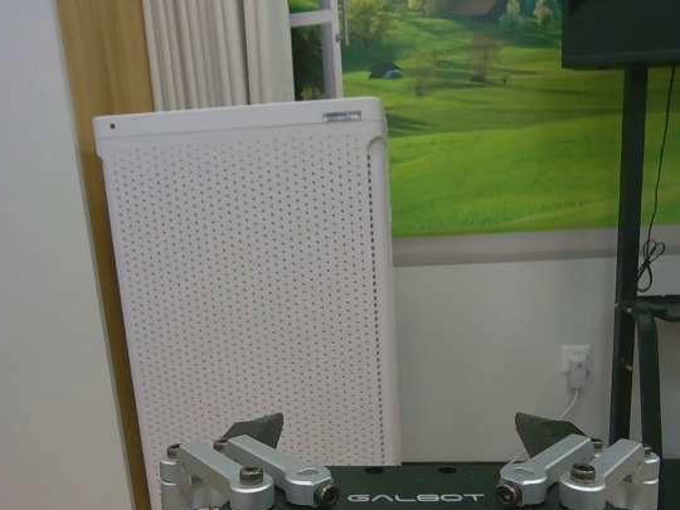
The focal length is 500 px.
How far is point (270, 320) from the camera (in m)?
0.985
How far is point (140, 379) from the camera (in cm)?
103.7
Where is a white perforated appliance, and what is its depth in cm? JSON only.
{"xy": [251, 210], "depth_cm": 94.4}
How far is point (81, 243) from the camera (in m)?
1.013
